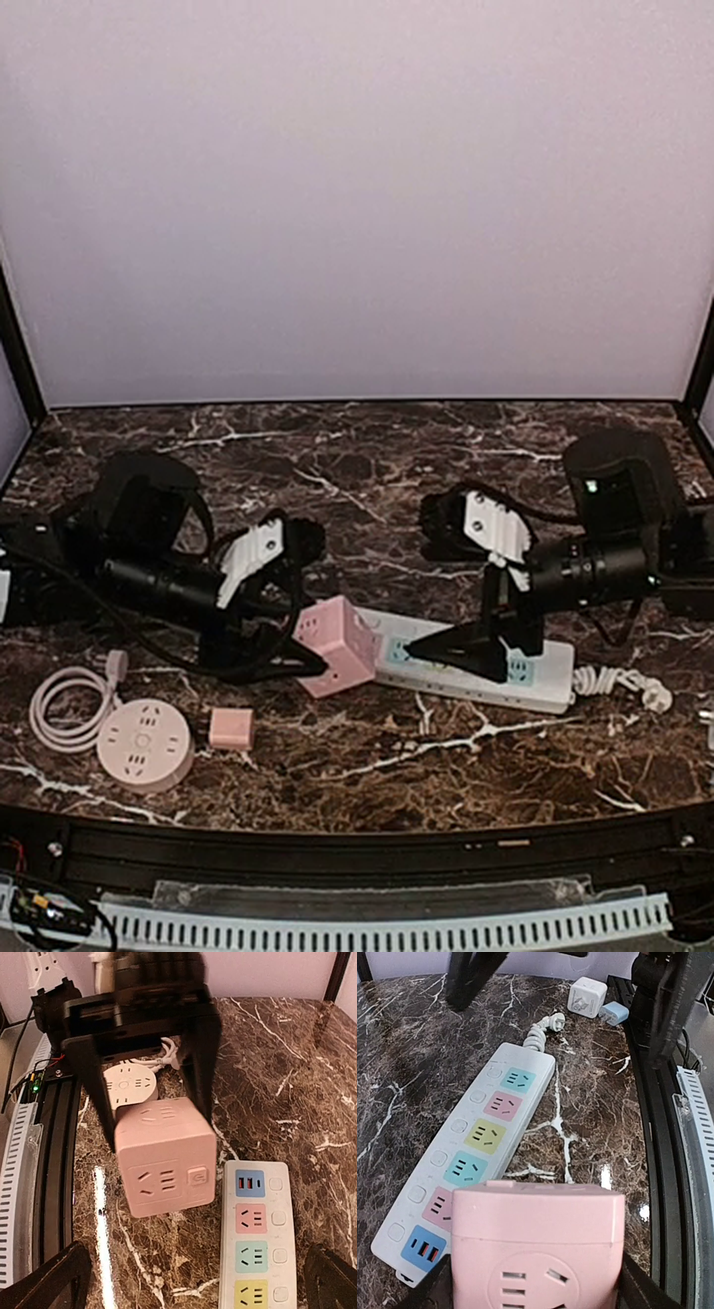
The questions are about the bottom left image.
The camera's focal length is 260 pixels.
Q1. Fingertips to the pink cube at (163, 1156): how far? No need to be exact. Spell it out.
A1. Seven centimetres

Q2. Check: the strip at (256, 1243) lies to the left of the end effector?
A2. No

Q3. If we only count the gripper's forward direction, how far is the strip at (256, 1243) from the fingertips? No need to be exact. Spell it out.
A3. Eleven centimetres

